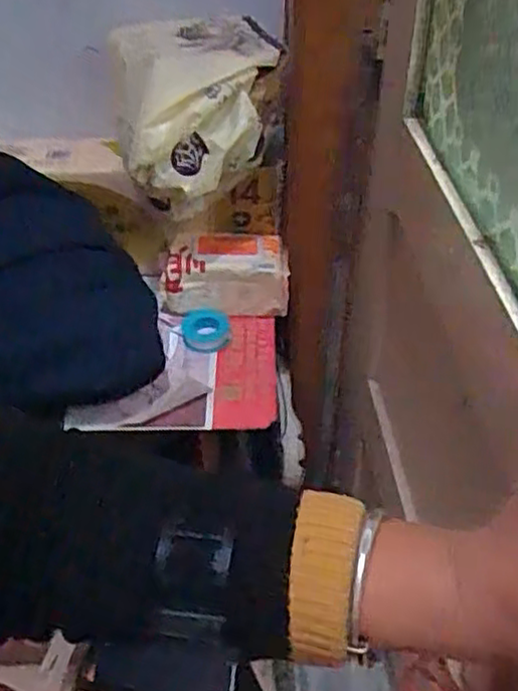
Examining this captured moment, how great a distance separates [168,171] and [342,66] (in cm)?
25.9

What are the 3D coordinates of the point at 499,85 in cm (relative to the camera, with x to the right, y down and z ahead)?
(17.9, -19.4, 52.0)

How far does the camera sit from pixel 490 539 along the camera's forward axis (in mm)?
297

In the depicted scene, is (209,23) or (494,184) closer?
(494,184)

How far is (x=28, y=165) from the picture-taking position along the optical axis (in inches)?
36.21

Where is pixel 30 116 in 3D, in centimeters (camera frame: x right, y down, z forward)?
(-32.1, -32.2, 96.6)

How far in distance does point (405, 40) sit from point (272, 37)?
16.4cm

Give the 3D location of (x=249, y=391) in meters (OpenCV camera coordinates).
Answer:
(-0.011, 0.058, 0.874)

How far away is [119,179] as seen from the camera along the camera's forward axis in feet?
3.001

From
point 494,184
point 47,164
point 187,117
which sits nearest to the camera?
point 494,184

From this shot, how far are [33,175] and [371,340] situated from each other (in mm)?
552

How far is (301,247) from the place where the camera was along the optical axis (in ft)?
3.400

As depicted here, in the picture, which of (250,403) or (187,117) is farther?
(250,403)

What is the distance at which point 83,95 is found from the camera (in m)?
0.925

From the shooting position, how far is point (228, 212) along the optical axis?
97.3 centimetres

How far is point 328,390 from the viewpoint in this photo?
44.22 inches

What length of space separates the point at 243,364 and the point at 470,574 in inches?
24.78

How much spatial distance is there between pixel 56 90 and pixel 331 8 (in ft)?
1.320

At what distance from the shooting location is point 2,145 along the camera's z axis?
0.937 meters

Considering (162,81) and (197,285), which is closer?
(162,81)

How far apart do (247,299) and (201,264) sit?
0.249ft

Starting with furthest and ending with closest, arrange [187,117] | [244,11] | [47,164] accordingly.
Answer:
1. [47,164]
2. [244,11]
3. [187,117]

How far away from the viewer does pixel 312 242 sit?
3.352 feet
